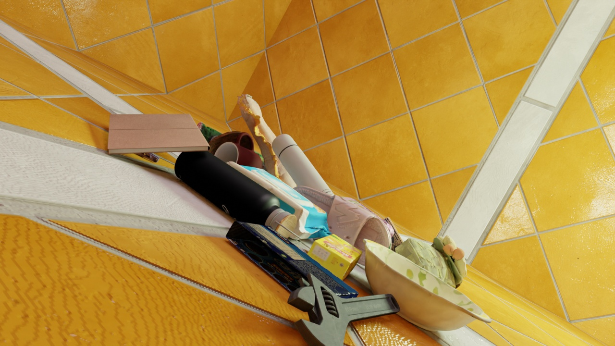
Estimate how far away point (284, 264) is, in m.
0.50
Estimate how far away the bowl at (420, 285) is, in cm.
65.1
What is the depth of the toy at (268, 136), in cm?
102.4
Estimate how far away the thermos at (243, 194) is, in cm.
64.5
